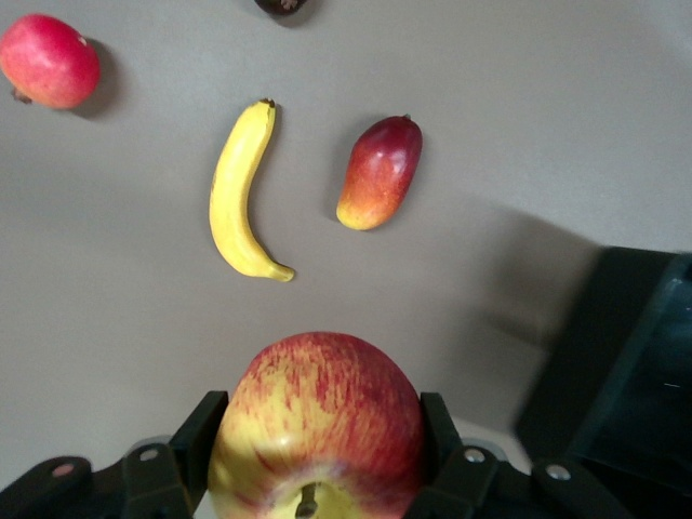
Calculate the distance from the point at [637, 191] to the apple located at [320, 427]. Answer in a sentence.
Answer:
A straight line from the point at [637, 191] to the apple located at [320, 427] would be 48.8 cm long.
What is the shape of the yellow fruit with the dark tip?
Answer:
It is long and gently curved, with tapered ends.
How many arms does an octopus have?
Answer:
An octopus has eight arms.
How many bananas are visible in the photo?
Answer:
One banana.
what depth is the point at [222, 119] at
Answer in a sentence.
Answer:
The camera is separated from the point at [222, 119] by 44.6 cm.
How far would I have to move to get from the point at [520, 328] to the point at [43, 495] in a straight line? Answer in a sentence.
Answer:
From the point at [520, 328] to the point at [43, 495] it is 48.6 cm.
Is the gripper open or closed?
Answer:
The gripper is partly open, with its jaws on either side of a large red and yellow fruit.
